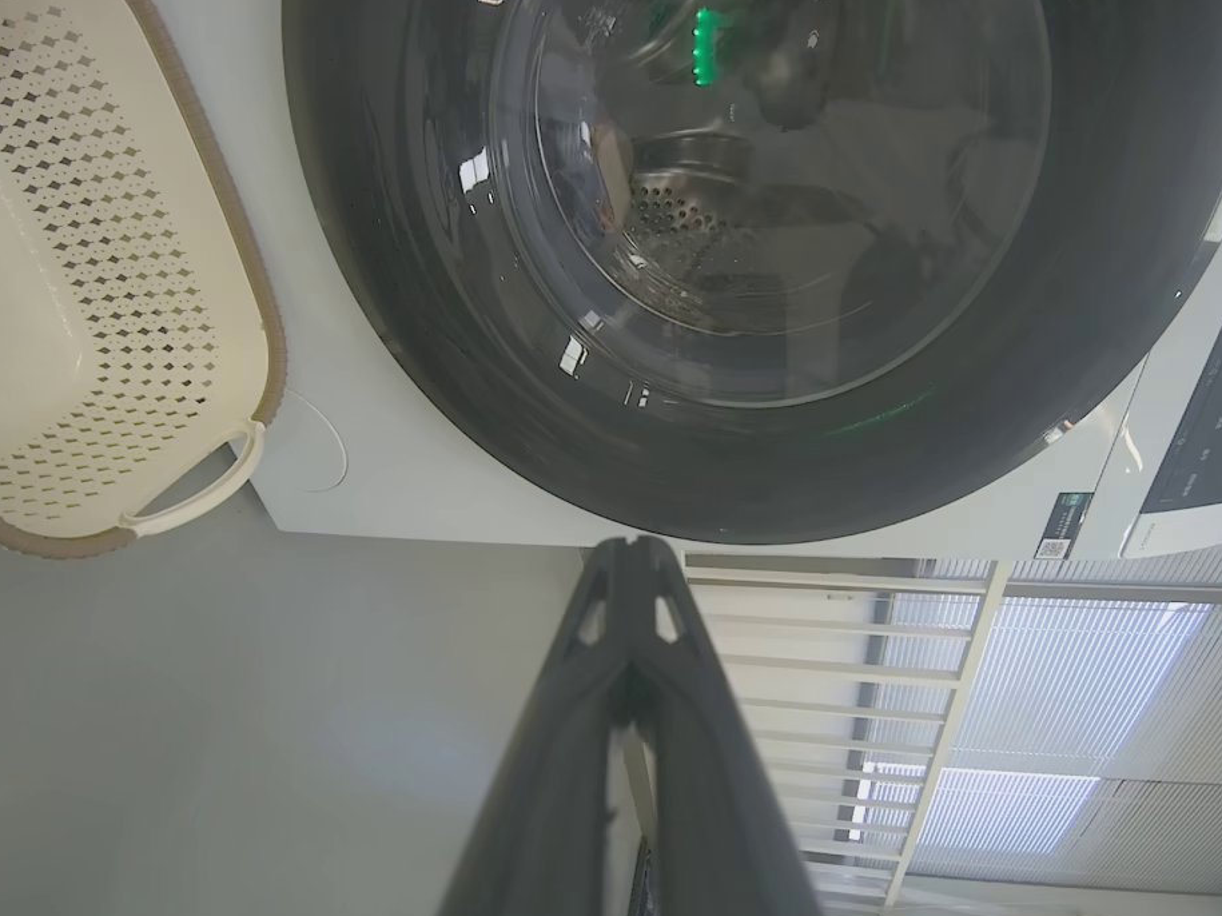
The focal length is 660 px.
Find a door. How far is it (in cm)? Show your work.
Pixel: (395, 307)
Edge pixels: (337, 259), (1207, 259)
Apparent size = 1207 - 337 = 870 px
Actual size: about 45.8 cm
Depth = focal length * actual size / apparent size = 660 * 45.8 / 870 = 34.7 cm
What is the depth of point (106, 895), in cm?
42.3
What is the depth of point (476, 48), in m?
0.325
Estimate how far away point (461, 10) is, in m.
0.309
